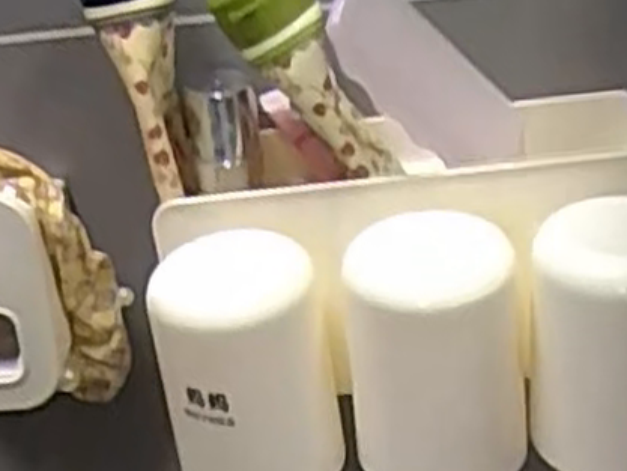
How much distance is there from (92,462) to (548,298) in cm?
30.0

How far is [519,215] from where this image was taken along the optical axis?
0.465 meters

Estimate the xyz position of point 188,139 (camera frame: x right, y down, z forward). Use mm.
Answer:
(-53, -41, 492)

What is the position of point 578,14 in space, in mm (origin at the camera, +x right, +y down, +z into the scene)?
(117, -98, 523)

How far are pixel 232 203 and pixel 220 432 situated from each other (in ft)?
0.295

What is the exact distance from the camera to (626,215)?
41.5 cm

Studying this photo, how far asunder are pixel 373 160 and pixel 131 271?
0.121 m

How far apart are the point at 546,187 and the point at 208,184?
131mm

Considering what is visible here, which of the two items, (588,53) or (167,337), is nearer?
(167,337)

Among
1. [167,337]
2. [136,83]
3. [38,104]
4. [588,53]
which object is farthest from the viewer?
[588,53]

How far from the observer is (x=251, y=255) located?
0.435 meters

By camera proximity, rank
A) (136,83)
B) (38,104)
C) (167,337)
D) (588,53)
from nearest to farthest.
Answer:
1. (167,337)
2. (136,83)
3. (38,104)
4. (588,53)

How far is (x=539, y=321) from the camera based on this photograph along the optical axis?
39.7 centimetres

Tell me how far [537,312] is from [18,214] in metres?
0.214

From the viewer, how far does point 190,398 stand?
416 mm

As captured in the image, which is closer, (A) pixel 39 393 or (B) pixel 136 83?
(B) pixel 136 83

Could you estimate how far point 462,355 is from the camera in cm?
39.8

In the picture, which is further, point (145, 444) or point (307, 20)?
point (145, 444)

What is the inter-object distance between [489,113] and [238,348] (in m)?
0.152

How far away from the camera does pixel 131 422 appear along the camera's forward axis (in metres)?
0.585

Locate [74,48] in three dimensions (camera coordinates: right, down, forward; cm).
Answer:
(-9.7, -7.5, 46.8)

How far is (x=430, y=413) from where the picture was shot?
417 mm

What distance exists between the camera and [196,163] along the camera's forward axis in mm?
480
